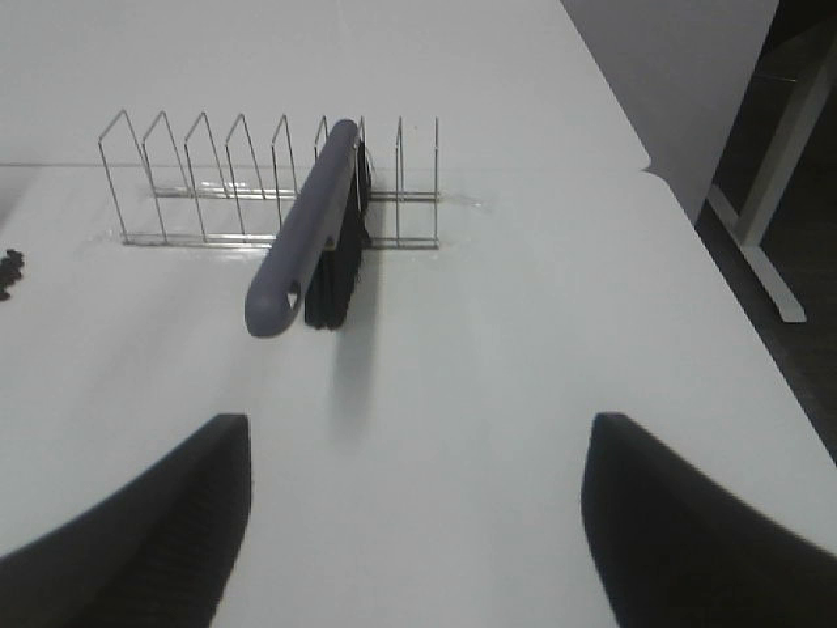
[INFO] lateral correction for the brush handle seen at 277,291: left
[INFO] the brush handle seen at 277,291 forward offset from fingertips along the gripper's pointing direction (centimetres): 24.8
